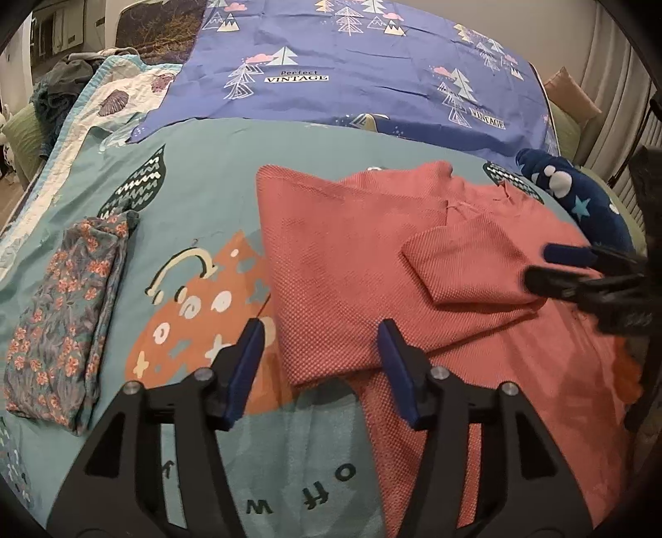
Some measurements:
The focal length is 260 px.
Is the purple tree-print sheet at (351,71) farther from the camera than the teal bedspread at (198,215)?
yes

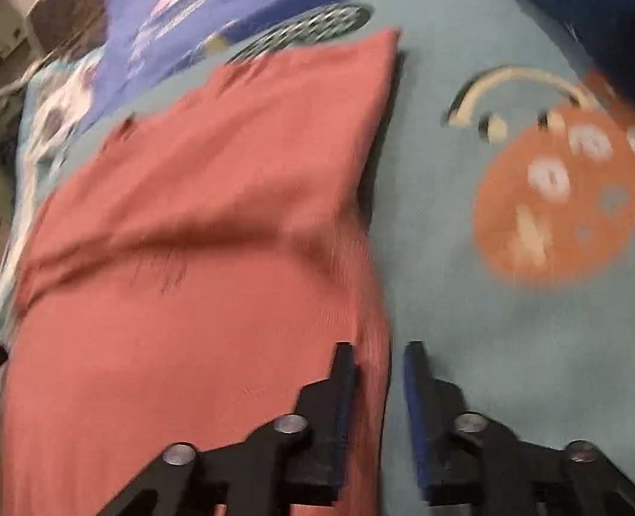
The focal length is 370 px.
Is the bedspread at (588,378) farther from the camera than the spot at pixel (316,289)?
no

